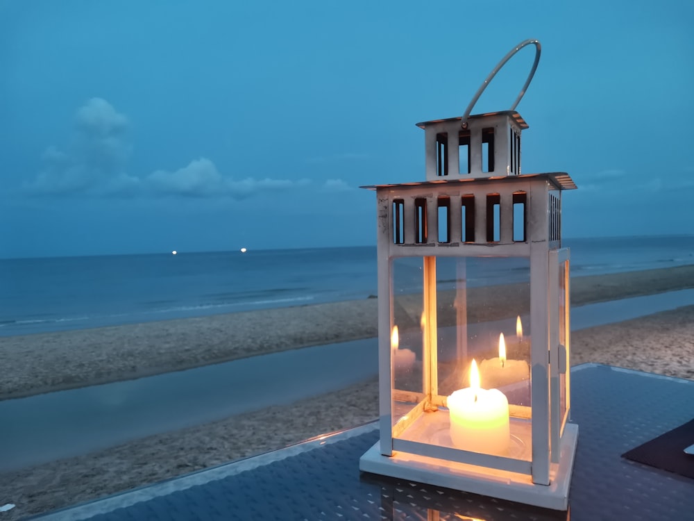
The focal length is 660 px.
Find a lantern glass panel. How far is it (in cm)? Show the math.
Location: (456, 338)
Edges: (460, 258), (461, 449)
Span in the image = √((461 − 460)² + (449 − 258)²) = 191 px
Physical span ≈ 16.8 cm
Depth = focal length × physical span / span in the image = 660 × 16.8 / 191 = 58.1 cm
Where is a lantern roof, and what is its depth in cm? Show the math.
Location: (551, 178)
Edges: (361, 186), (572, 180)
Span in the image = √((572 − 361)² + (186 − 180)²) = 211 px
Physical span ≈ 15.5 cm
Depth = focal length × physical span / span in the image = 660 × 15.5 / 211 = 48.5 cm
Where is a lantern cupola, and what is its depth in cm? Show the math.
Location: (474, 146)
Edges: (427, 153), (520, 139)
Span in the image = √((520 − 427)² + (153 − 139)²) = 94 px
Physical span ≈ 7.1 cm
Depth = focal length × physical span / span in the image = 660 × 7.1 / 94 = 49.9 cm
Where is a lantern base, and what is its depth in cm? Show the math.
Location: (481, 474)
Edges: (359, 467), (569, 480)
Span in the image = √((569 − 359)² + (480 − 467)²) = 210 px
Physical span ≈ 15.8 cm
Depth = focal length × physical span / span in the image = 660 × 15.8 / 210 = 49.7 cm
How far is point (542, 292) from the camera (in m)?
0.464
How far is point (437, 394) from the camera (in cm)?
61.0
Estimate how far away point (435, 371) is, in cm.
61.0
